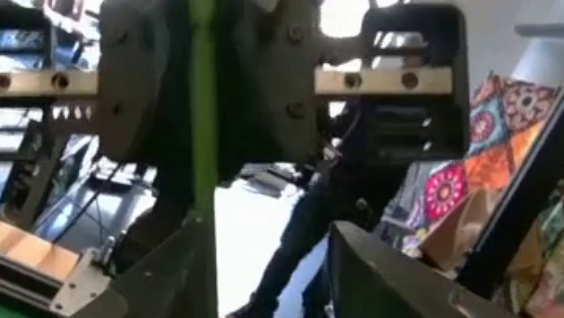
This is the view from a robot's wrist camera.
(1) How far apart are the spot at column 177, row 291 and the spot at column 561, row 189 in real space, point to point? Answer in cm. No need to be exact.
Solution: 302
(2) Who's closer to the camera, the spot at column 19, row 201 or the spot at column 184, row 265?
Solution: spot at column 184, row 265
(3) please estimate depth for the spot at column 19, row 106
Answer in cm. No need to be exact.
Solution: 17
(4) Depth reading at the spot at column 561, row 189? Answer in cm. No need to be exact.
Solution: 274
(5) For this photo, is the spot at column 177, row 291 or the spot at column 43, row 86 closer to the camera?
Solution: spot at column 177, row 291
(6) how far is the spot at column 43, row 86 from the spot at column 19, row 201 in real life
Answer in cm. No need to be exact.
Solution: 245
(7) If I'm looking through this camera, how far away is the spot at column 438, row 157? Answer in cm. No need to be exact.
Solution: 20
